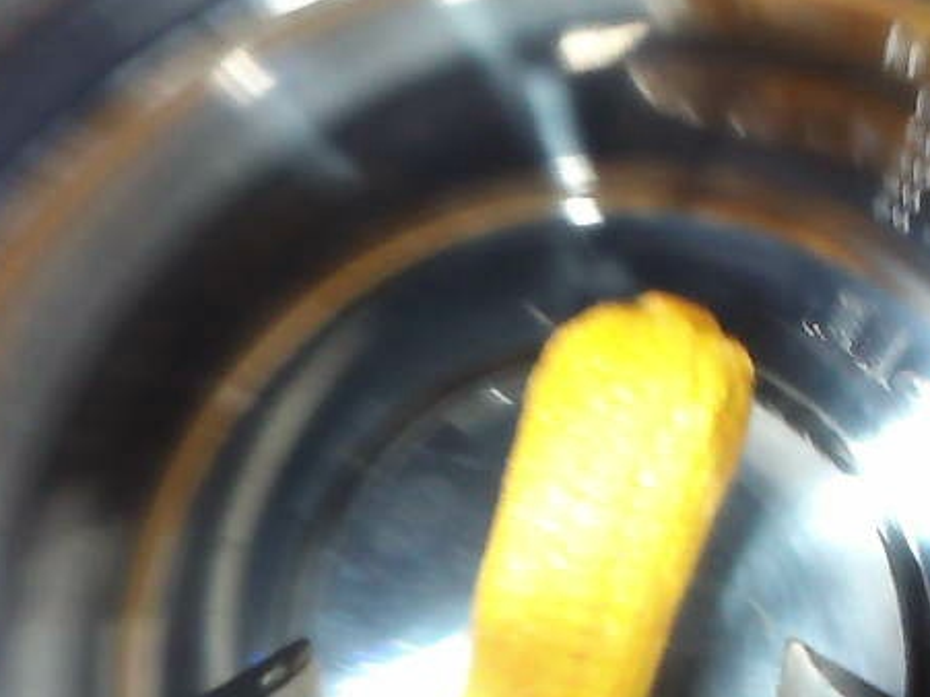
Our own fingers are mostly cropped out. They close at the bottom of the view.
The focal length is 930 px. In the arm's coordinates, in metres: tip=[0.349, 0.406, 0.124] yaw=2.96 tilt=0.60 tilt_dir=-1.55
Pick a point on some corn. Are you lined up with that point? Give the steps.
Corn: pixel (574, 693)
Spot straight below the gripper: (561, 666)
Gap right in the image ≈ 0.003 m
Gap up in the image ≈ -0.004 m
Image right, in the arm's axes = (cos(yaw), sin(yaw)) = (cos(2.96), sin(2.96)) = (-0.984, 0.181)
Image up, in the arm's axes = (-sin(yaw), cos(yaw)) = (-0.181, -0.984)
Move = gap right × image right + gap up × image up = 0.003 × (-0.984, 0.181) + (-0.004) × (-0.181, -0.984) = (-0.002, 0.004) m
Goal = tip + move = (0.349, 0.406) + (-0.002, 0.004) = (0.347, 0.410) m
Distance to move = √((-0.002)² + 0.004²) = 0.004 m
Lined up (within 0.02 m)? 0.004 < 0.02, so yes
